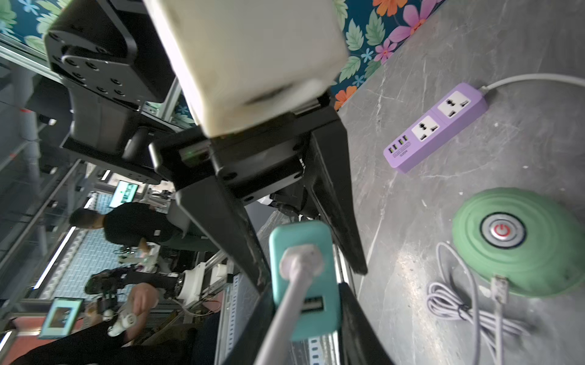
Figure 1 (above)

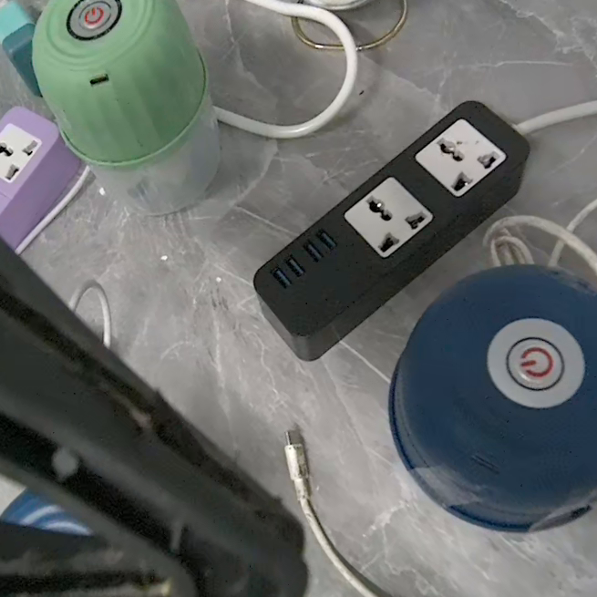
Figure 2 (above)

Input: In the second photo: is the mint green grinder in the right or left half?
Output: left
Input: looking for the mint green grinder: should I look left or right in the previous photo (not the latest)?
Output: right
